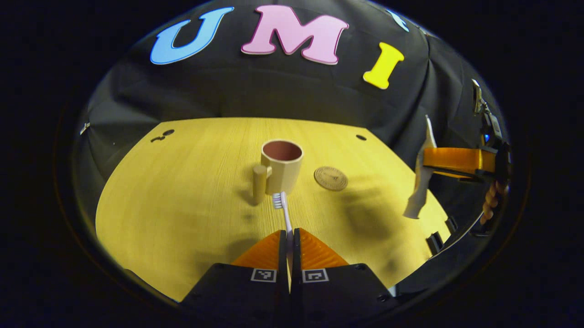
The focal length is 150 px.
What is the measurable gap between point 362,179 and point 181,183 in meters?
0.460

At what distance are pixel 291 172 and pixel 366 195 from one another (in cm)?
21.3

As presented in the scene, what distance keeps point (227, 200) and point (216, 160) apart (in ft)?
0.462

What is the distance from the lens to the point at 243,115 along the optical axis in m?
0.548

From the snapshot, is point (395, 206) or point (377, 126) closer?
point (395, 206)

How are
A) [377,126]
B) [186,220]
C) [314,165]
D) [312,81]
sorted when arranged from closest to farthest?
[186,220] < [314,165] < [312,81] < [377,126]

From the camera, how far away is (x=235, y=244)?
0.193 metres

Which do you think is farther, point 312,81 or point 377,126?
point 377,126

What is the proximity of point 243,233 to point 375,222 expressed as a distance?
0.901ft

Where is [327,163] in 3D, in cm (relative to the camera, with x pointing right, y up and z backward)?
(10.2, 1.3, -40.3)

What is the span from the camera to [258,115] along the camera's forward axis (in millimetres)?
565

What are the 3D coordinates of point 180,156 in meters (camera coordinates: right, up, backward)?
(-0.307, 0.036, -0.322)

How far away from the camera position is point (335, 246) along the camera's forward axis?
0.698 ft

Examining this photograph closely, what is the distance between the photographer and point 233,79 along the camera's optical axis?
40.6 centimetres

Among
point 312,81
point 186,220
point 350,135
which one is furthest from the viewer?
point 350,135

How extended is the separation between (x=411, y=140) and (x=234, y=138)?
968mm

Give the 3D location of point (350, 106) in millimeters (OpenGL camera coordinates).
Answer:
(279, 328, -588)

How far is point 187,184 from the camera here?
262 mm

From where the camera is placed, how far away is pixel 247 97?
0.483 m

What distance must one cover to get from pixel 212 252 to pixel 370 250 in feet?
0.933

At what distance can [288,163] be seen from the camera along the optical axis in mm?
234

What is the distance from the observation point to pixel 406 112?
0.622m

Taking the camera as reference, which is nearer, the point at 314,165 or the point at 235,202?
the point at 235,202
